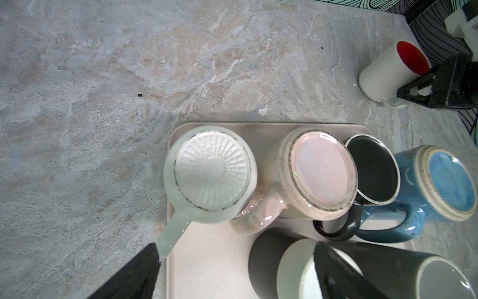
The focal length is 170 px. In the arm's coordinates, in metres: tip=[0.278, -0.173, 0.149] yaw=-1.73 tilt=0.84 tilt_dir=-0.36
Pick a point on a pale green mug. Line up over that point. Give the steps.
Pale green mug: at (211, 173)
Where the gripper would land: (212, 231)
Offset right in the picture ≈ -0.012 m
Offset up in the picture ≈ 0.053 m
Picture right, in the arm's axes = (cos(yaw), sin(yaw)) = (cos(-1.73), sin(-1.73)) = (-0.159, -0.987)
Picture up, in the arm's axes = (-sin(yaw), cos(yaw)) = (0.987, -0.159)
Move = offset right · picture right + offset up · picture up = -0.012 · (-0.159, -0.987) + 0.053 · (0.987, -0.159) = (0.054, 0.003) m
Target = tip + move = (0.278, -0.173) + (0.054, 0.003) = (0.332, -0.170) m
Length of the move = √(0.054² + 0.003²) = 0.054 m
Already lined up (within 0.02 m)? 0.054 ≥ 0.02, so no
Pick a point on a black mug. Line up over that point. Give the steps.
Black mug: at (372, 170)
Where the gripper would land: (212, 231)
Offset right in the picture ≈ 0.178 m
Offset up in the picture ≈ 0.064 m
Picture right, in the arm's axes = (cos(yaw), sin(yaw)) = (cos(-1.73), sin(-1.73)) = (-0.159, -0.987)
Picture up, in the arm's axes = (-sin(yaw), cos(yaw)) = (0.987, -0.159)
Move = offset right · picture right + offset up · picture up = 0.178 · (-0.159, -0.987) + 0.064 · (0.987, -0.159) = (0.035, -0.186) m
Target = tip + move = (0.278, -0.173) + (0.035, -0.186) = (0.313, -0.359) m
Length of the move = √(0.035² + (-0.186)²) = 0.189 m
Already lined up (within 0.02 m)? 0.189 ≥ 0.02, so no
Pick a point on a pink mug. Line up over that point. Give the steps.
Pink mug: at (321, 170)
Where the gripper would land: (212, 231)
Offset right in the picture ≈ 0.091 m
Offset up in the picture ≈ 0.055 m
Picture right, in the arm's axes = (cos(yaw), sin(yaw)) = (cos(-1.73), sin(-1.73)) = (-0.159, -0.987)
Picture up, in the arm's axes = (-sin(yaw), cos(yaw)) = (0.987, -0.159)
Move = offset right · picture right + offset up · picture up = 0.091 · (-0.159, -0.987) + 0.055 · (0.987, -0.159) = (0.040, -0.099) m
Target = tip + move = (0.278, -0.173) + (0.040, -0.099) = (0.318, -0.272) m
Length of the move = √(0.040² + (-0.099)²) = 0.107 m
Already lined up (within 0.02 m)? 0.107 ≥ 0.02, so no
